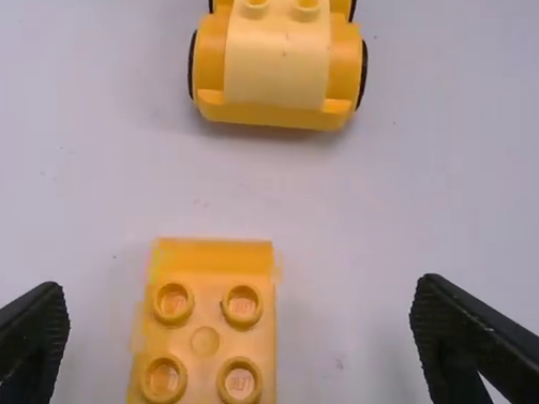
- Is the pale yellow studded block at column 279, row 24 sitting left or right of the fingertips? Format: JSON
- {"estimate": "right"}
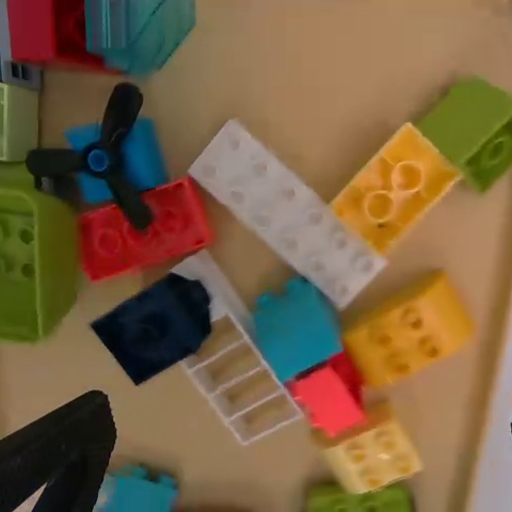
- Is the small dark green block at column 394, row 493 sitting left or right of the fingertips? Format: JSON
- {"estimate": "right"}
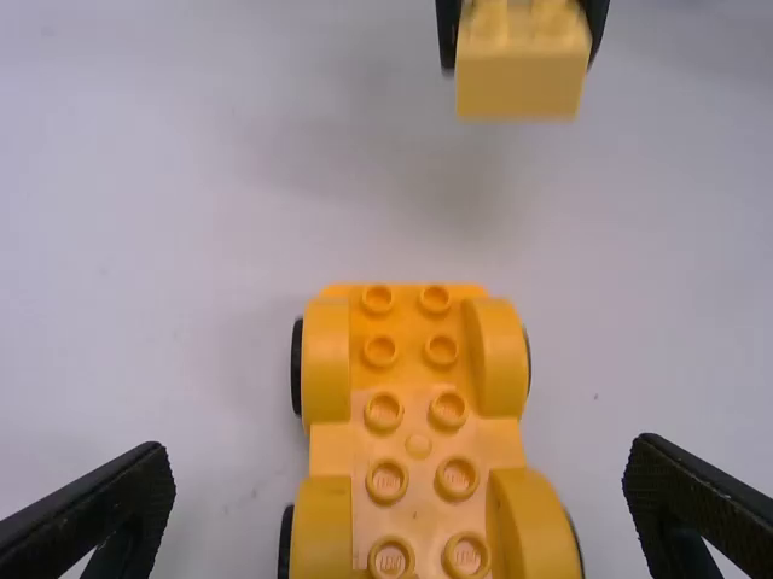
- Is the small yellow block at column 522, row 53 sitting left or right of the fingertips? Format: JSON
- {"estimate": "right"}
